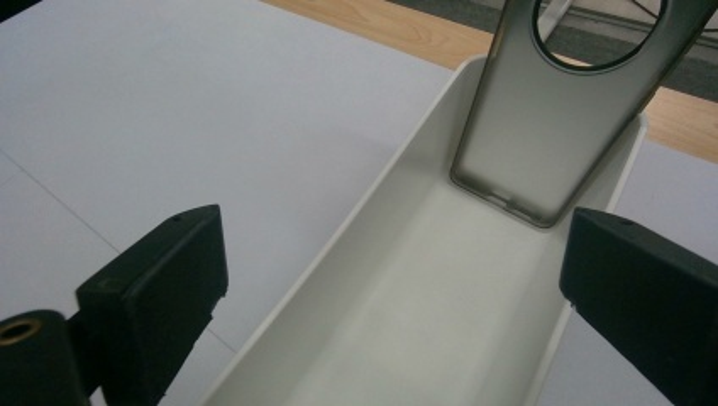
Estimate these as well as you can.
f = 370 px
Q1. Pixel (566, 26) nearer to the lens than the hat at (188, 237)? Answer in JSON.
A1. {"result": null}

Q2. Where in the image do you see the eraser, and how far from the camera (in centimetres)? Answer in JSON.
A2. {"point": null, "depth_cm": null}

Q3. Quick one: depth of the bin at (356, 222), in centimetres? Answer in JSON.
A3. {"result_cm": 17.1}

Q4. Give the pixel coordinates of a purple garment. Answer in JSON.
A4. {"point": null}

